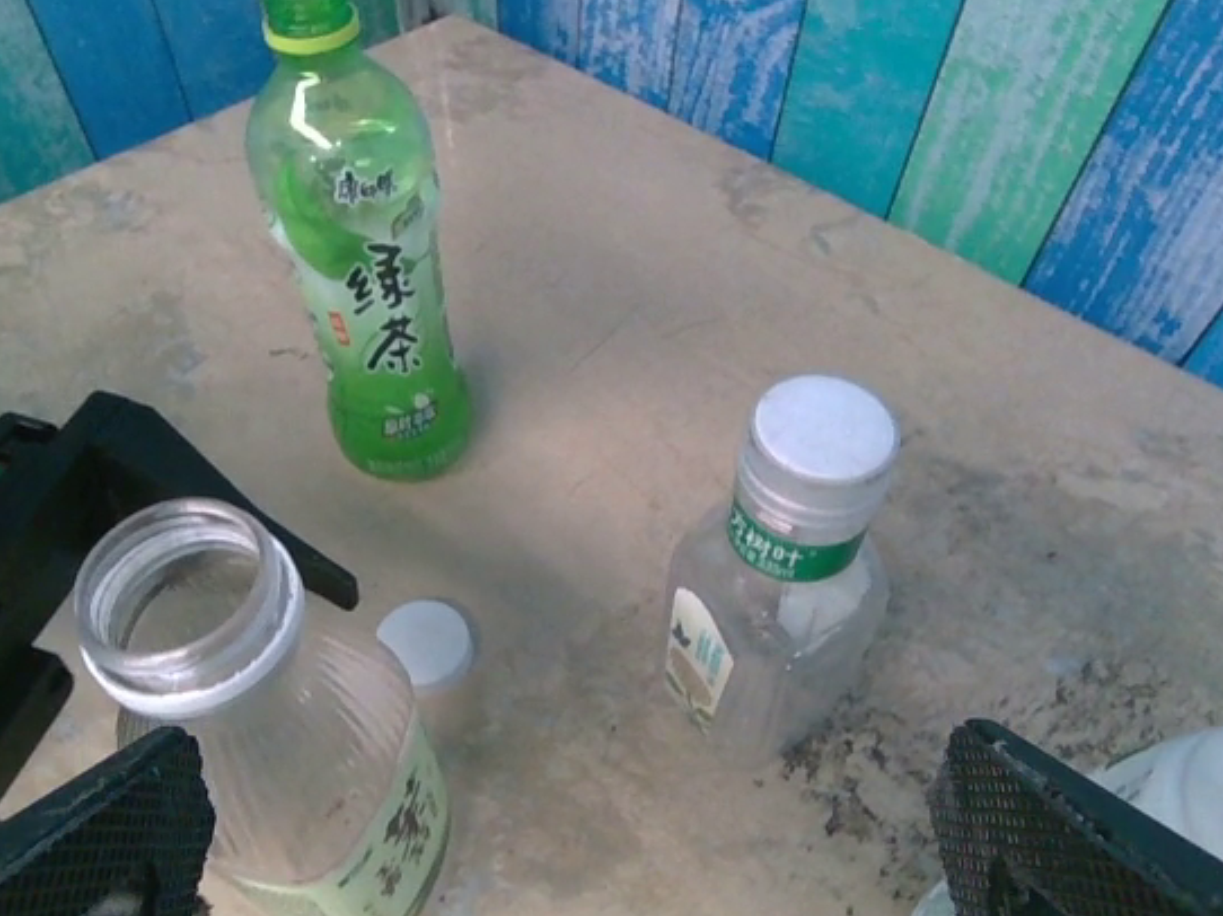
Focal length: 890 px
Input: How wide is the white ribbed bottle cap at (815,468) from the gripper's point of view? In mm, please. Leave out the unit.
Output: 37
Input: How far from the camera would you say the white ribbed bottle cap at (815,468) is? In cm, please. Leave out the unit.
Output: 22.3
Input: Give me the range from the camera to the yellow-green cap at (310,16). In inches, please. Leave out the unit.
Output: 10.8
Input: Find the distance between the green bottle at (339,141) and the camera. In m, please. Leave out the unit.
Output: 0.292
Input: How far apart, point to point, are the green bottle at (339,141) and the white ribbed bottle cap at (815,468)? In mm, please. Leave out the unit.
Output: 188
